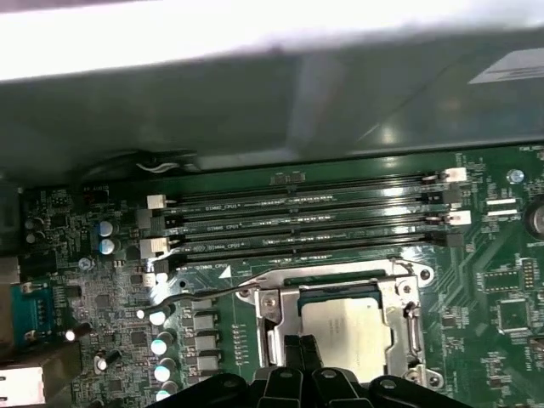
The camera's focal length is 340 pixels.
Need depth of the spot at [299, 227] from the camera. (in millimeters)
174 mm
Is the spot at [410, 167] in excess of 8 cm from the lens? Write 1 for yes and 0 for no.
1
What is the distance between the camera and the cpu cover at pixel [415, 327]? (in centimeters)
16.9 cm
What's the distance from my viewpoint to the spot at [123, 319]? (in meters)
0.176 m
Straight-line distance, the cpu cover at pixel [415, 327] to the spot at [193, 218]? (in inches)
4.9 in
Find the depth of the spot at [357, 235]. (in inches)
6.8 in
